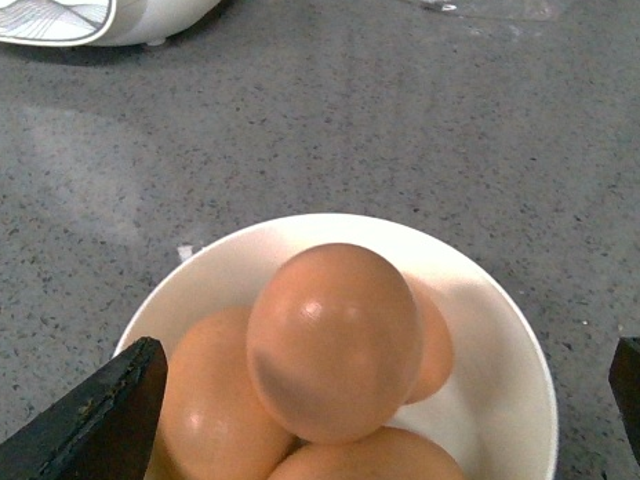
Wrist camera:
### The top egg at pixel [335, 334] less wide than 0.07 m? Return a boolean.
true

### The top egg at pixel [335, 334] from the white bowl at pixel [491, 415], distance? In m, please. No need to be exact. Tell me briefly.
Just about 0.07 m.

